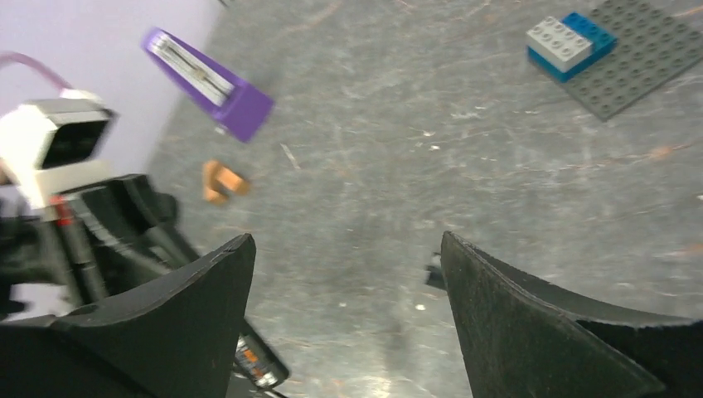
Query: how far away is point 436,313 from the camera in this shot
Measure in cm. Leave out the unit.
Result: 39.5
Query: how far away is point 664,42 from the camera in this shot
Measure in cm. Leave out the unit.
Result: 38.9
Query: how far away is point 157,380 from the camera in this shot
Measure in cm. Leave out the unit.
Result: 7.5
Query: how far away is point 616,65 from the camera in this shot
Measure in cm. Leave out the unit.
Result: 40.2
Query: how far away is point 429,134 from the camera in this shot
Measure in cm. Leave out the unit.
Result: 48.1
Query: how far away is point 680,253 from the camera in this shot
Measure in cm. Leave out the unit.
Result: 32.4
